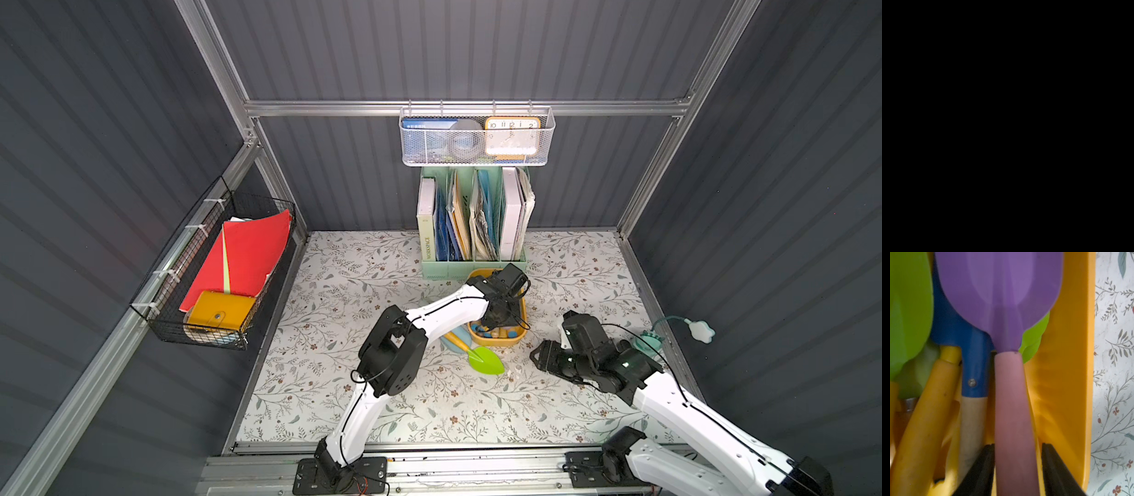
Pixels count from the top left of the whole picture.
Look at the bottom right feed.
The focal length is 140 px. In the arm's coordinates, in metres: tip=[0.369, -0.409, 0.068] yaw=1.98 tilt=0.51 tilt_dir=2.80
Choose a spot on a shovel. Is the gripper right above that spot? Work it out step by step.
Shovel: at (1001, 294)
Where the gripper would land: (1016, 450)
Offset right in the picture ~ -0.008 m
Offset up in the picture ~ 0.098 m
Picture right, in the arm's axes = (cos(yaw), sin(yaw)) = (cos(1.98), sin(1.98)) = (-0.398, 0.917)
Picture up, in the arm's axes = (-sin(yaw), cos(yaw)) = (-0.917, -0.398)
Move = offset right * picture right + offset up * picture up = -0.008 * (-0.398, 0.917) + 0.098 * (-0.917, -0.398) = (-0.087, -0.046) m
Goal = tip + move = (0.369, -0.409) + (-0.087, -0.046) = (0.282, -0.455) m
Length of the move = sqrt((-0.087)**2 + (-0.046)**2) = 0.098 m
Lined up (within 0.02 m)? 0.098 >= 0.02, so no
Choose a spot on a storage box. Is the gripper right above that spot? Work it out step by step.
Storage box: at (1070, 378)
Where the gripper would land: (1016, 450)
Offset right in the picture ~ 0.042 m
Offset up in the picture ~ 0.046 m
Picture right, in the arm's axes = (cos(yaw), sin(yaw)) = (cos(1.98), sin(1.98)) = (-0.398, 0.917)
Picture up, in the arm's axes = (-sin(yaw), cos(yaw)) = (-0.917, -0.398)
Move = offset right * picture right + offset up * picture up = 0.042 * (-0.398, 0.917) + 0.046 * (-0.917, -0.398) = (-0.059, 0.020) m
Goal = tip + move = (0.369, -0.409) + (-0.059, 0.020) = (0.310, -0.389) m
Length of the move = sqrt((-0.059)**2 + 0.020**2) = 0.062 m
Lined up (within 0.02 m)? 0.062 >= 0.02, so no
